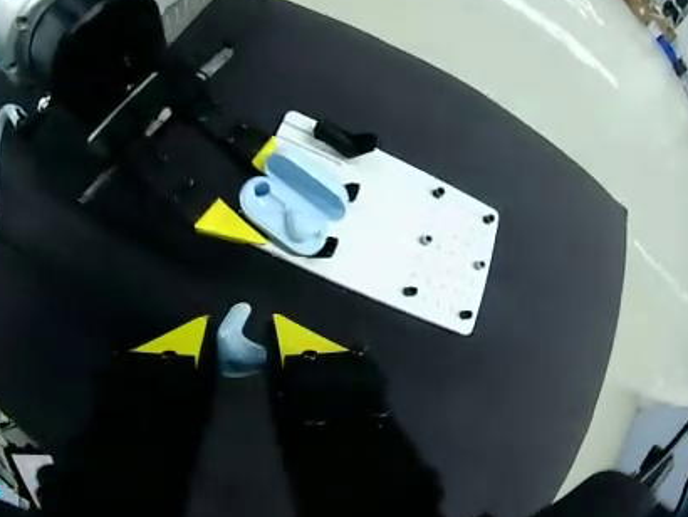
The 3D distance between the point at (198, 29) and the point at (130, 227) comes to 11.1 in.
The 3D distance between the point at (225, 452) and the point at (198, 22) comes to 20.7 in.
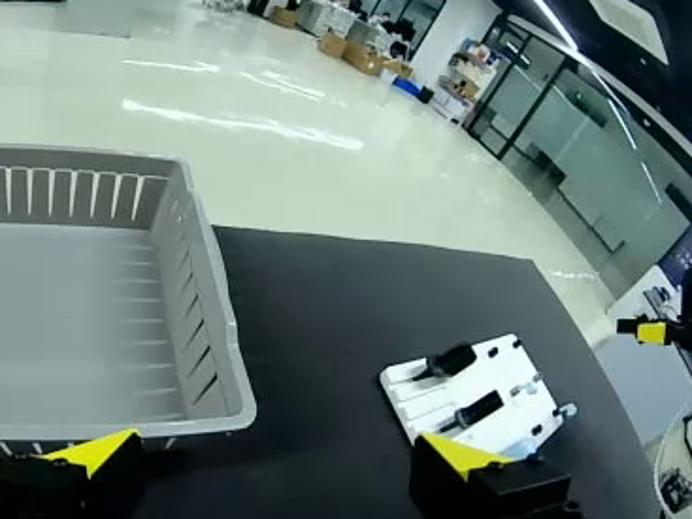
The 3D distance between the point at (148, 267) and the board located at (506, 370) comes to 17.3 in.
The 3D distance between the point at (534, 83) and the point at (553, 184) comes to 60.7 in.
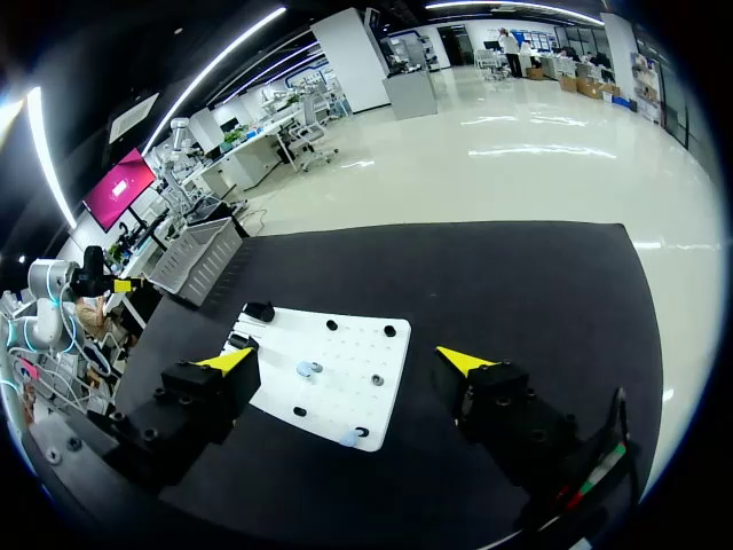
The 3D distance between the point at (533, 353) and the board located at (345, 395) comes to 8.4 in.
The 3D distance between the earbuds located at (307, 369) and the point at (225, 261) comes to 16.1 in.
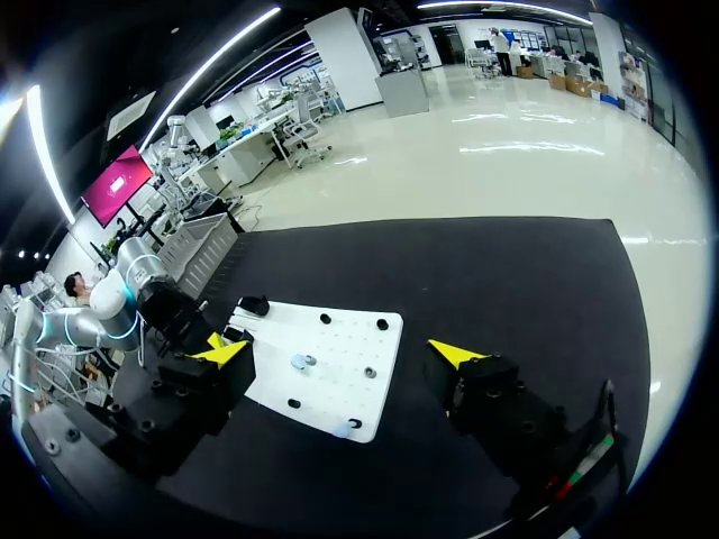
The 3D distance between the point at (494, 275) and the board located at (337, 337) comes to 8.6 in.
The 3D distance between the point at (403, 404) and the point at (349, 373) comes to 2.9 in.
